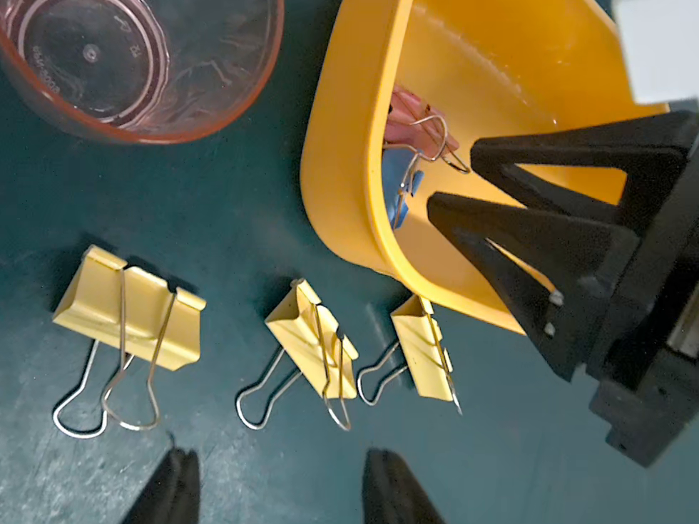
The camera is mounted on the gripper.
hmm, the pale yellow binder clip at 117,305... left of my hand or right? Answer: left
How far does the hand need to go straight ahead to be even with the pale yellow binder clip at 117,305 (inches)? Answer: 2.9
